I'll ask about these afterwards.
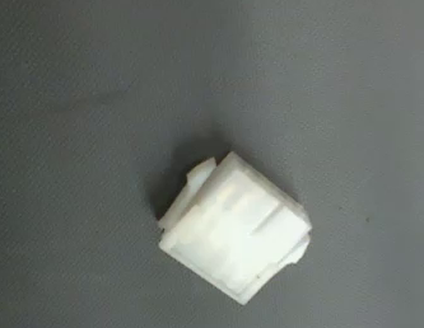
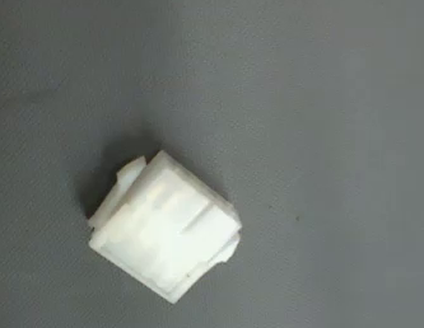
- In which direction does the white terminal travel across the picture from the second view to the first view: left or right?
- Right
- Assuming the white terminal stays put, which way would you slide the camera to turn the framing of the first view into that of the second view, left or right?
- Right
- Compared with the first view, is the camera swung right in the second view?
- Yes
